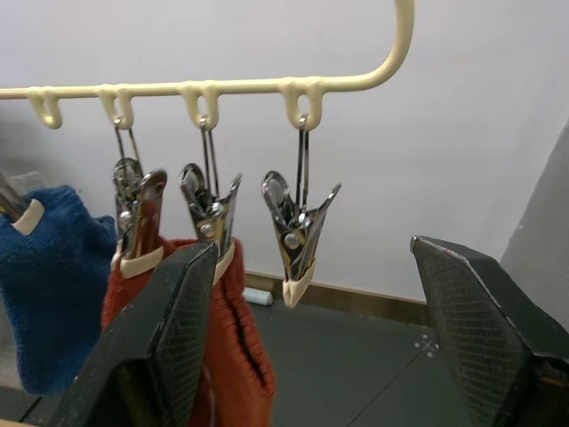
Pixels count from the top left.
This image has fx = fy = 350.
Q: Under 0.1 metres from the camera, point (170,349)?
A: Yep.
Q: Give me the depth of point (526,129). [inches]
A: 25.2 inches.
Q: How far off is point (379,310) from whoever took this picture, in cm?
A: 95.3 centimetres.
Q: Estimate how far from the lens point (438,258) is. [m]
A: 0.090 metres.
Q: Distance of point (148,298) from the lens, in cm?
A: 7.2 centimetres.
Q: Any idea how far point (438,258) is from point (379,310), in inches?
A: 36.6 inches.
